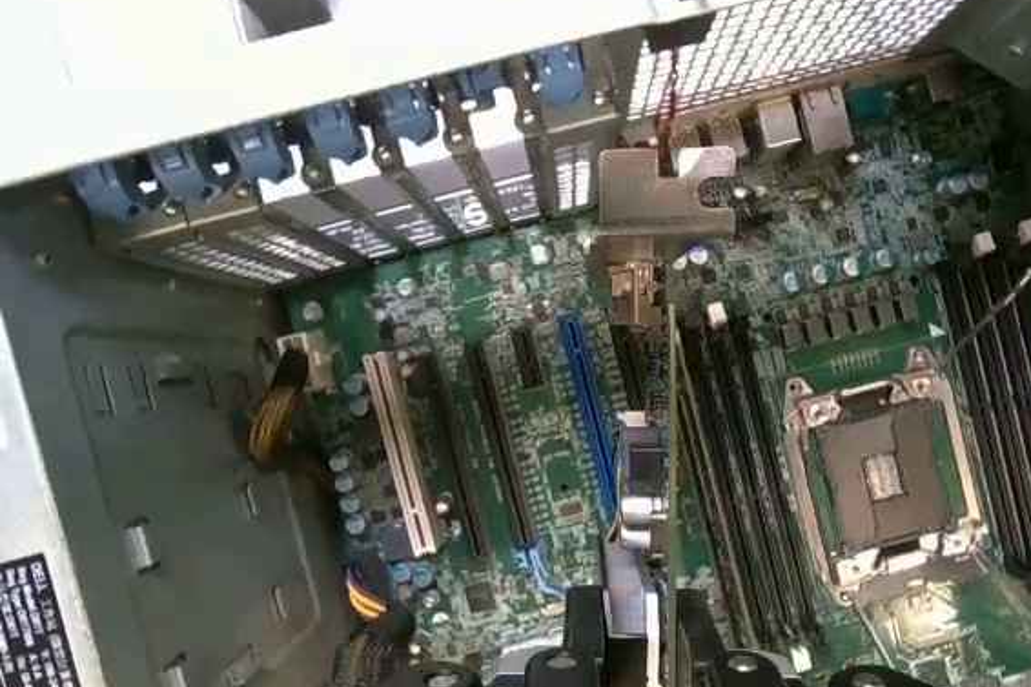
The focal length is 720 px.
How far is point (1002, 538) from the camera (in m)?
0.308
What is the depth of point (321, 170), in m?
0.196
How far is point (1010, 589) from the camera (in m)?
0.310
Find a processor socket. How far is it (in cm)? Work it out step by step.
Location: (888, 480)
Edge pixels: (860, 387), (905, 569)
Size in the image = √((905 − 860)² + (569 − 387)²) = 187 px
Actual size ≈ 8.0 cm
Distance = focal length × actual size / size in the image = 720 × 8.0 / 187 = 30.8 cm
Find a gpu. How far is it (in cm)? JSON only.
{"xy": [642, 472], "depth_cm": 14.6}
